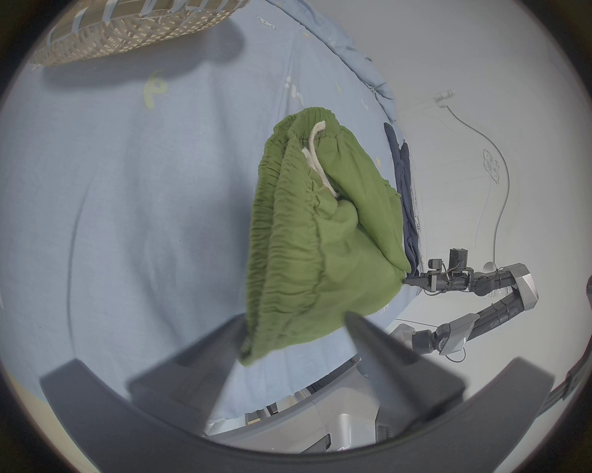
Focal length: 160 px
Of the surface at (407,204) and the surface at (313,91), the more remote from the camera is the surface at (407,204).
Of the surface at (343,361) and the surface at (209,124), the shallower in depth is the surface at (209,124).
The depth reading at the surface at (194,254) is 10.0 centimeters.
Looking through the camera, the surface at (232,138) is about 12.5 centimeters away.
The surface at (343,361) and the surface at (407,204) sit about 65.1 centimeters from each other.
